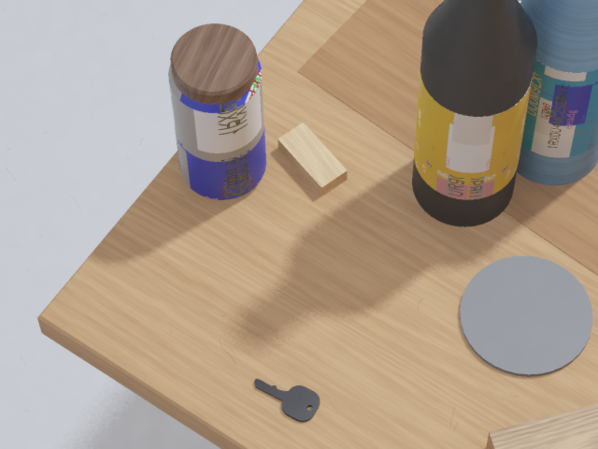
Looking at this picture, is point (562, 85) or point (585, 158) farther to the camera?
point (585, 158)

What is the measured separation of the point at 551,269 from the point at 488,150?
4.77 inches

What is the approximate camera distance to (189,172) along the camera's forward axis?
1.43 metres

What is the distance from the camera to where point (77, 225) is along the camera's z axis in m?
2.47

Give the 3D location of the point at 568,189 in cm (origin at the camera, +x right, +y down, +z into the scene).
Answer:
(20.0, -2.6, 145.1)

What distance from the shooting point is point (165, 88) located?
2567 mm

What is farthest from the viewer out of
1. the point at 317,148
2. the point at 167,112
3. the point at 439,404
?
the point at 167,112

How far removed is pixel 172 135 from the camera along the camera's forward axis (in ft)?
8.30

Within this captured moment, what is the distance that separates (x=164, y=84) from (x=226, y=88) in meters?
1.25

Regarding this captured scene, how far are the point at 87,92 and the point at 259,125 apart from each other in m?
1.21

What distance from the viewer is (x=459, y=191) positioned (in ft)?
4.57

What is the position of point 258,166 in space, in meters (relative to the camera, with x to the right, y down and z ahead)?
(-0.030, -0.042, 1.432)

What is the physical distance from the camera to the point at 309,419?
1362 mm

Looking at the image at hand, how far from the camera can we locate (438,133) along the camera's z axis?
1.34 metres

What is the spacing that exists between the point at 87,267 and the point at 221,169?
123 mm

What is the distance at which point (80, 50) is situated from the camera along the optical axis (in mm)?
2598

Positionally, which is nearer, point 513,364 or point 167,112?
point 513,364
